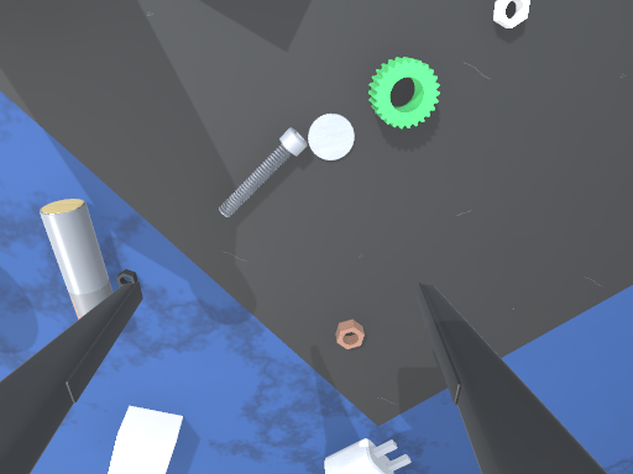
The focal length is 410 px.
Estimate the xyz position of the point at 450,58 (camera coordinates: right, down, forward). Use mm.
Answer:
(64, -86, 197)

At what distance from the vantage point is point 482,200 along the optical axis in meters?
0.233

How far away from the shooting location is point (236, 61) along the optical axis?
0.192m

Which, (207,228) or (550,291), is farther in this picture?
(550,291)

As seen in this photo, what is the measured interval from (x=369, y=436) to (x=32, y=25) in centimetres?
33.2

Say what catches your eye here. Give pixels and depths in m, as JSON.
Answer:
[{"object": "block", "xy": [145, 442], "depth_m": 0.276}, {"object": "battery", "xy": [77, 252], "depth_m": 0.212}, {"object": "nut", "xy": [127, 274], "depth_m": 0.237}, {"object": "bolt", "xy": [265, 170], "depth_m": 0.207}, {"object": "gear", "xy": [418, 99], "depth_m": 0.195}, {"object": "coin", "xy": [330, 136], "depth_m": 0.209}]

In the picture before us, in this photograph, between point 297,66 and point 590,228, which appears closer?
point 297,66

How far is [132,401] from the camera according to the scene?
0.290 meters

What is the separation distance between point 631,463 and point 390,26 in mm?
419

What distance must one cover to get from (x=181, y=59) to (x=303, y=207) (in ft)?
0.310

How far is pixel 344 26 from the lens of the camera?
18.8 cm

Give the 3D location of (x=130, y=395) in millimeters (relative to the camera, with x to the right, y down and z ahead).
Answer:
(-130, 111, 287)

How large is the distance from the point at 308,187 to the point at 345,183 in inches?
0.80

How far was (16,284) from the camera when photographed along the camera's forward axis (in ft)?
0.790

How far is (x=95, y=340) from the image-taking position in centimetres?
8.7

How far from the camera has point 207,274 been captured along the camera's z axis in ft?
0.805

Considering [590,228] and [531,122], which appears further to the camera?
[590,228]

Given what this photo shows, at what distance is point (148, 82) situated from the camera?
0.194m
